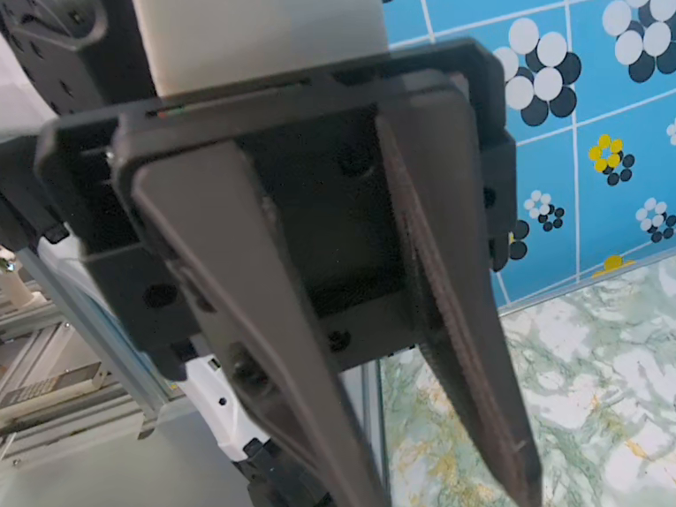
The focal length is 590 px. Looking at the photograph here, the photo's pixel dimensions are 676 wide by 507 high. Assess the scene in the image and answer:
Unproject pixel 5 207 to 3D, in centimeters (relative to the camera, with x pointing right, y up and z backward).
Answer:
(-19.0, 2.2, -45.5)

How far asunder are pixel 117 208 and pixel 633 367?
1.844 ft

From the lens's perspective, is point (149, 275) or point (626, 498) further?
point (626, 498)

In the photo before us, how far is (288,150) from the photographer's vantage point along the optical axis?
138 millimetres

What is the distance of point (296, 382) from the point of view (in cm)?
10.8

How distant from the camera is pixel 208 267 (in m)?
0.121

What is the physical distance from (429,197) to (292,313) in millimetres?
35

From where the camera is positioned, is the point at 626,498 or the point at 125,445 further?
the point at 125,445

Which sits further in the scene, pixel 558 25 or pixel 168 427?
pixel 168 427

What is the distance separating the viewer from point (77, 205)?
15.3 centimetres

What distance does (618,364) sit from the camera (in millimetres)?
584

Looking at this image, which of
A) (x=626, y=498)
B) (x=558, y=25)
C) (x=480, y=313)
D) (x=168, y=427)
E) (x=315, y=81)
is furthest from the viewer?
(x=168, y=427)

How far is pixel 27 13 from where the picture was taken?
0.299m

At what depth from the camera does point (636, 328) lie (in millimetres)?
614

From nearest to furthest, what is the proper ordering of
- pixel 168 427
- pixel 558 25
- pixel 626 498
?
pixel 626 498, pixel 558 25, pixel 168 427

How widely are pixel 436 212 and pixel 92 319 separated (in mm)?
751

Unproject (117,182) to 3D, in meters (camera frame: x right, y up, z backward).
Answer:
(-0.039, 0.012, -0.137)

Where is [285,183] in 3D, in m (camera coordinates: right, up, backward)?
(-0.009, 0.014, -0.141)

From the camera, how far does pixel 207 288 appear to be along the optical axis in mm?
122

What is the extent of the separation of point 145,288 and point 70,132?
0.035 meters

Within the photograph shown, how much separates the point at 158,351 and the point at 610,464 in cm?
46.1

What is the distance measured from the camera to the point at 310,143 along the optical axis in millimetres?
138

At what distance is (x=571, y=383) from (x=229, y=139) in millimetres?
551
